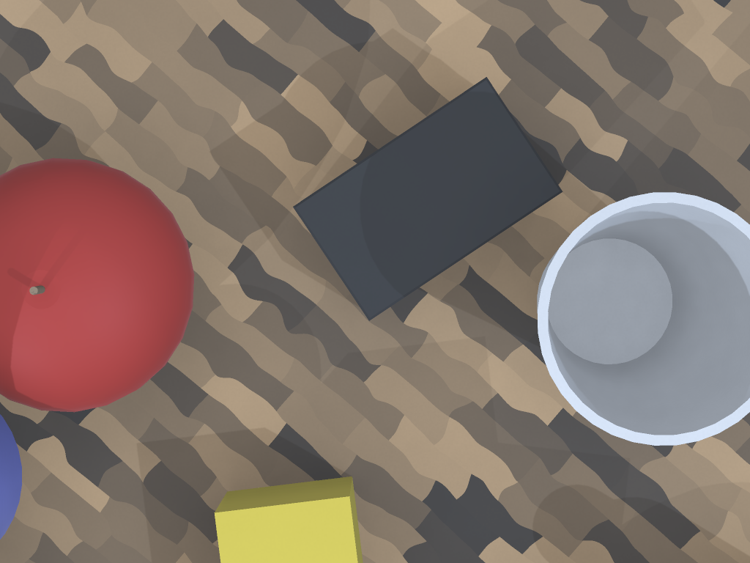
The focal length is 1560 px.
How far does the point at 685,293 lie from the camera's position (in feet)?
1.763

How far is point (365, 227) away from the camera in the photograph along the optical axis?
0.514 metres

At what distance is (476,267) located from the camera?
558 millimetres

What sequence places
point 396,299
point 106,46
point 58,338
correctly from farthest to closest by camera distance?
point 106,46
point 396,299
point 58,338

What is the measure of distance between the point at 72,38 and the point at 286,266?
11.1 centimetres

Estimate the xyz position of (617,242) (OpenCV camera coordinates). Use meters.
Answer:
(0.086, -0.014, 0.553)

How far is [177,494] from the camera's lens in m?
0.561

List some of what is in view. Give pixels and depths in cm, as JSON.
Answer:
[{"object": "box", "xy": [428, 199], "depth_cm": 51.4}]

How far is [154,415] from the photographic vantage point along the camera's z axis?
56.0cm

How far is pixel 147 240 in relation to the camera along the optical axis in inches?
19.49

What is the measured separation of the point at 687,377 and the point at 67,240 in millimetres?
201

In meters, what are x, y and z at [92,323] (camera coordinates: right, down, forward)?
(-0.088, 0.013, 0.484)

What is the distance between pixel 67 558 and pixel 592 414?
0.217m

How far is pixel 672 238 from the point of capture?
1.671 ft

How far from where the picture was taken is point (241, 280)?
559 mm

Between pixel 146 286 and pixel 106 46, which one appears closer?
pixel 146 286

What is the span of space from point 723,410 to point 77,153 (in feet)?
0.810
